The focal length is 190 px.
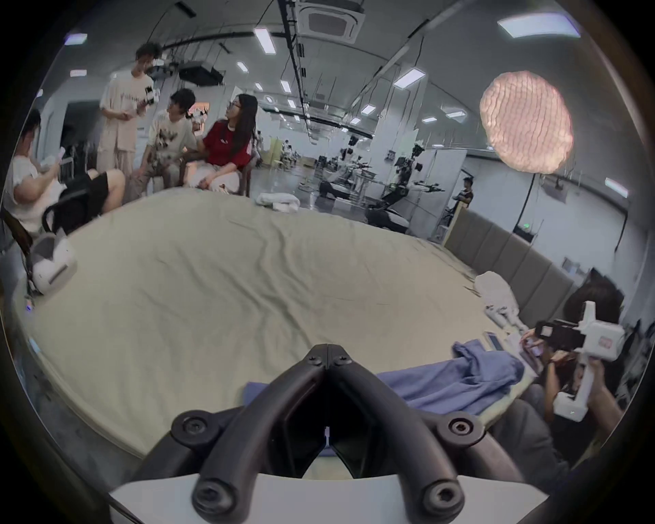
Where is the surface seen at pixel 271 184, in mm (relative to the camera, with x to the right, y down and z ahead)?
(-1342, -1856, 4239)

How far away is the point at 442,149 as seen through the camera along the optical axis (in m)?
2.770

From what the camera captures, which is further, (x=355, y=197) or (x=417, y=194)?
(x=355, y=197)

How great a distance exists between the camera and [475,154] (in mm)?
5746

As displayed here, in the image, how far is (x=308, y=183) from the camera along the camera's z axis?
5.104 m

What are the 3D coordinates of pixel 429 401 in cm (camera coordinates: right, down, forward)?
(16.2, 22.2, 23.0)

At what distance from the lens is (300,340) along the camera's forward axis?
322 mm

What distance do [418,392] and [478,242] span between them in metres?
1.177

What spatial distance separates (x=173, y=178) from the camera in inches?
43.05

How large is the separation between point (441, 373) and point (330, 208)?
3480 mm

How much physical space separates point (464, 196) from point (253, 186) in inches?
187.91

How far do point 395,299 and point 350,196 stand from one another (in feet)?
13.349

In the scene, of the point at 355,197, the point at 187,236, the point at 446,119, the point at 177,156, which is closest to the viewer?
the point at 187,236

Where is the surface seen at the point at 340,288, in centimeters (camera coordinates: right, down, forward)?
(3.2, 6.8, 49.8)

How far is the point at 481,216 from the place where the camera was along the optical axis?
1.006 meters

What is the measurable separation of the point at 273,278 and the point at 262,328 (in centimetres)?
15.3

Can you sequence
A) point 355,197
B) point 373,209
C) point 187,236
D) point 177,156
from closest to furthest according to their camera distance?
point 187,236 → point 177,156 → point 373,209 → point 355,197

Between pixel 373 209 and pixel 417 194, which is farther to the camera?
pixel 417 194

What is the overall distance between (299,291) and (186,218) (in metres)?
0.541

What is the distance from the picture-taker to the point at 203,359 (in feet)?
0.746

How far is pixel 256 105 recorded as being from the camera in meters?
1.047

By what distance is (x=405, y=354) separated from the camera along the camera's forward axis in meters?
0.353

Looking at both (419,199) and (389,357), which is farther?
(419,199)
